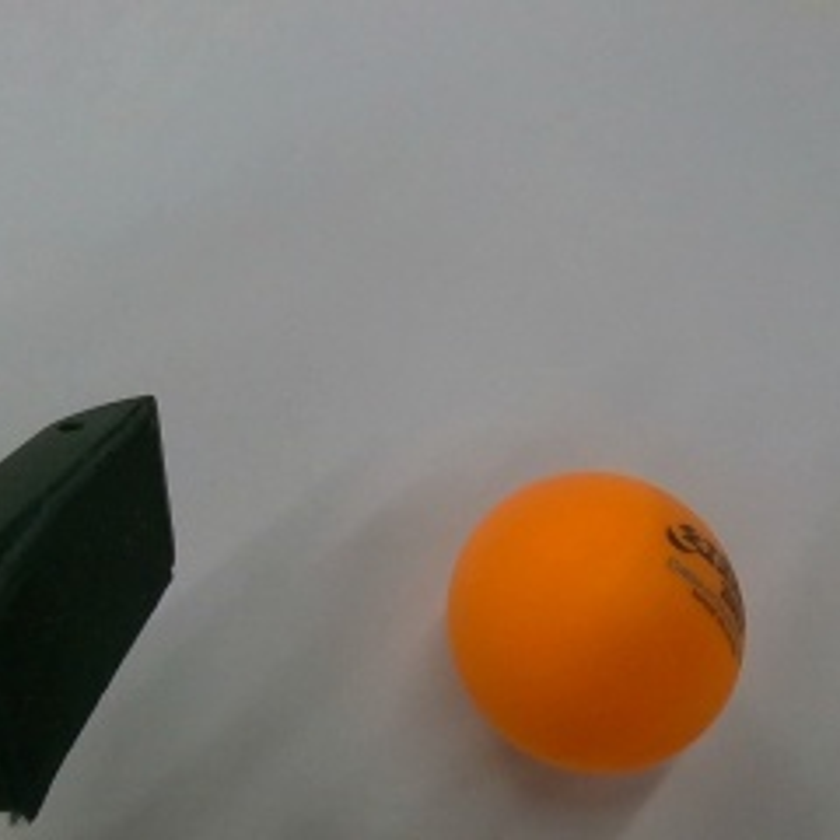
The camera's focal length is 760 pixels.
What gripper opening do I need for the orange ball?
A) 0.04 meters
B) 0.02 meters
A) 0.04 meters
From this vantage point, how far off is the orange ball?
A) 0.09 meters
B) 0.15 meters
A) 0.09 meters
